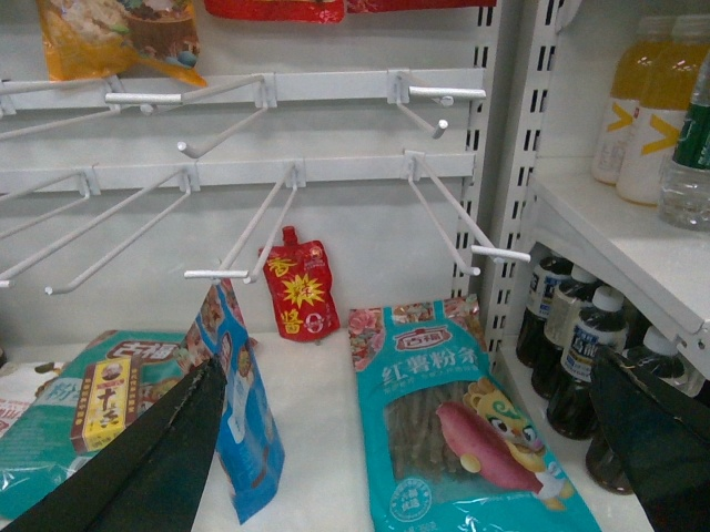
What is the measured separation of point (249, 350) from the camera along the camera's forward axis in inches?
17.59

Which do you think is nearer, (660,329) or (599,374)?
(599,374)

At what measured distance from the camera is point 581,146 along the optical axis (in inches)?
22.91

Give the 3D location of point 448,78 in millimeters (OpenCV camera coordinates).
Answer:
(96, -228, 507)

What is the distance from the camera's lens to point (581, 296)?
1.783 feet

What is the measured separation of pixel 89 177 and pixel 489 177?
51.8cm

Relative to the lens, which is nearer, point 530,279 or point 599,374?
point 599,374

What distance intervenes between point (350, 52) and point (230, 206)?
242 millimetres

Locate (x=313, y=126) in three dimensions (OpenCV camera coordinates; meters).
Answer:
(-0.062, -0.183, 0.539)

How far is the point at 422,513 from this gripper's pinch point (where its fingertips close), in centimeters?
35.8

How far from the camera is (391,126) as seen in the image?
0.551 metres

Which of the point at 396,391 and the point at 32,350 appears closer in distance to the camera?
the point at 396,391

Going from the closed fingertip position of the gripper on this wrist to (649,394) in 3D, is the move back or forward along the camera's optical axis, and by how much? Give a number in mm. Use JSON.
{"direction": "back", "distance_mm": 18}

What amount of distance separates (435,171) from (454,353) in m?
0.232

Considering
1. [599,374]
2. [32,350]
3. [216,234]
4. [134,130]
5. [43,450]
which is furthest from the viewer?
[32,350]

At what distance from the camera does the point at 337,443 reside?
50.4 cm

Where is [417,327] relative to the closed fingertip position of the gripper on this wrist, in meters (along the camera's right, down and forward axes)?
(0.067, 0.049, 0.536)

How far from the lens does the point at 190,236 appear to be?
604 mm

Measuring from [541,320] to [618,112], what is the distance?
0.288 metres

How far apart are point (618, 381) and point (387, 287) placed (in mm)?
586

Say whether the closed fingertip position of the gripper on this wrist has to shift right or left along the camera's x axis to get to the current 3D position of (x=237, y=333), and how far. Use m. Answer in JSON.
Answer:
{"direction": "left", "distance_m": 0.129}

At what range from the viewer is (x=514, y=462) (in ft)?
1.428

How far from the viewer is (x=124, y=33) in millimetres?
432

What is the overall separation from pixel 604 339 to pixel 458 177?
10.53 inches

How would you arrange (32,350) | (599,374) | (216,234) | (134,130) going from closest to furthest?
(599,374)
(134,130)
(216,234)
(32,350)

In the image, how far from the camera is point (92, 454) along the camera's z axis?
16.85 inches

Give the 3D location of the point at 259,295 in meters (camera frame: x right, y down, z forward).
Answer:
(-0.157, 0.027, 0.665)
